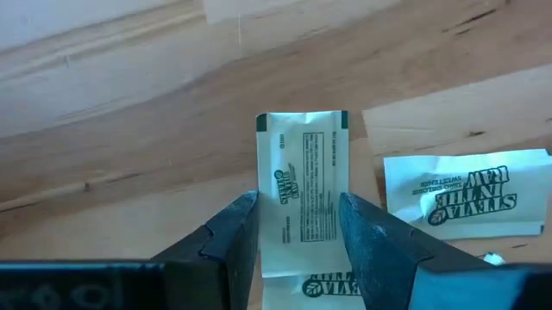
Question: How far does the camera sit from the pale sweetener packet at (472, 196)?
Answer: about 0.103 m

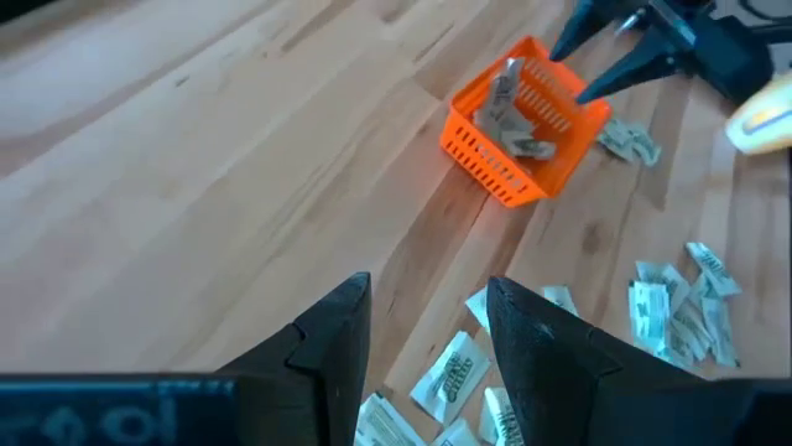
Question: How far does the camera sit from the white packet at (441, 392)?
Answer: about 0.279 m

